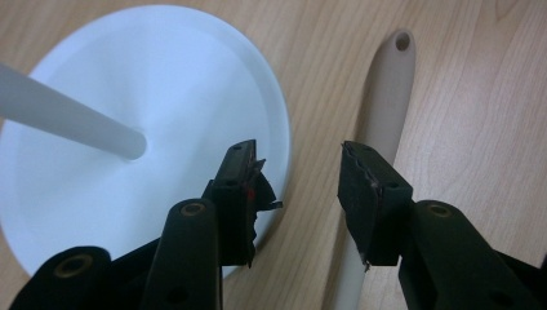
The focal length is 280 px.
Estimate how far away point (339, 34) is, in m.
0.19
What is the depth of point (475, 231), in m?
0.06
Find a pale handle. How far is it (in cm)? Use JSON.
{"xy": [35, 106], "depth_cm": 11.3}
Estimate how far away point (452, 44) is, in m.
0.18
